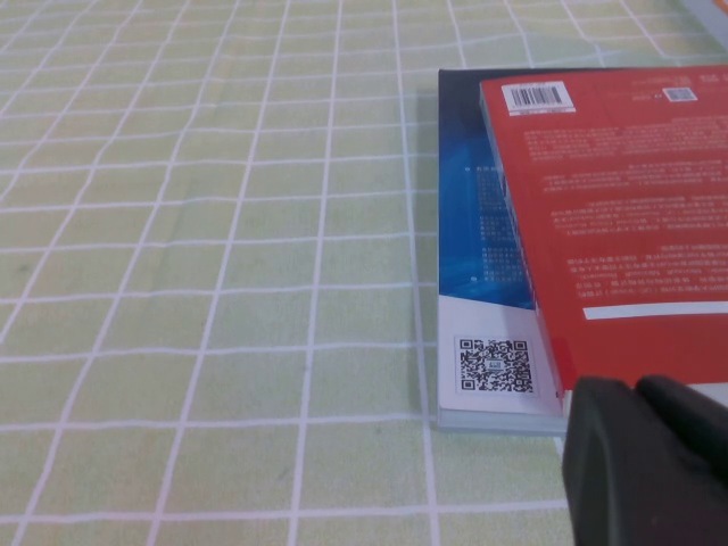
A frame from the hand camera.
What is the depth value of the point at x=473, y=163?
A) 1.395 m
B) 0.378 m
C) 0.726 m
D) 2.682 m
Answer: B)
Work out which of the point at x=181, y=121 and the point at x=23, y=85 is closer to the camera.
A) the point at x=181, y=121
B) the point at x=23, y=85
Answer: A)
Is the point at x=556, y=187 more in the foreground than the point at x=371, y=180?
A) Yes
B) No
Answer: A)
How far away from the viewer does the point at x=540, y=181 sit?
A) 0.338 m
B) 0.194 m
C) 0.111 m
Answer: A)
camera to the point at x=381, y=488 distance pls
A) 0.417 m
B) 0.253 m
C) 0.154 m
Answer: B)
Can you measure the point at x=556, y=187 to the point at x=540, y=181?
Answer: 0.009 m
